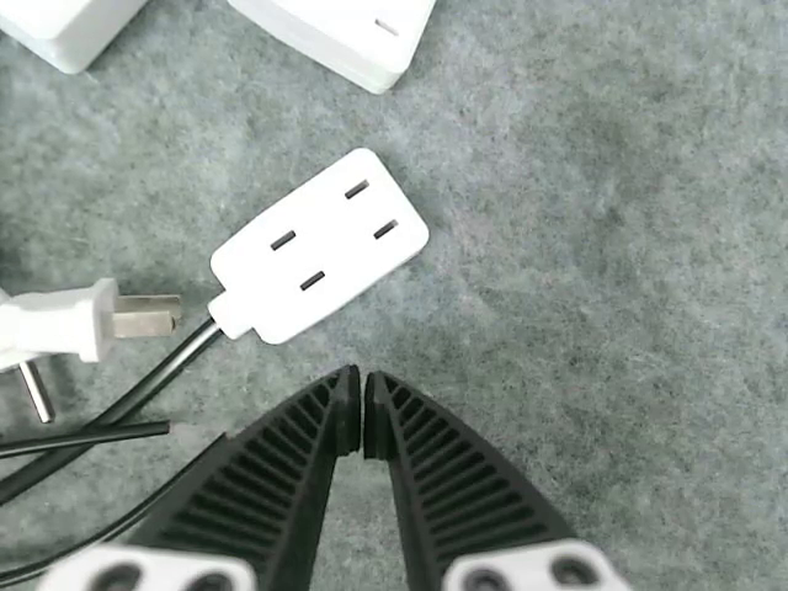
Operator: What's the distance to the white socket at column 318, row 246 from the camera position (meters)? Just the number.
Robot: 0.140
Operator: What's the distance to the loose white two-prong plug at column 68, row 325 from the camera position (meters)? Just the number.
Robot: 0.128
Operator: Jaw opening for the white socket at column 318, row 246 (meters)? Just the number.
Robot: 0.030
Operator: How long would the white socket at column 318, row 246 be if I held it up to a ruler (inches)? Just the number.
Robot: 2.2
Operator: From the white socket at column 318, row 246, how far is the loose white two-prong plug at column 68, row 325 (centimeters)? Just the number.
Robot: 6.0
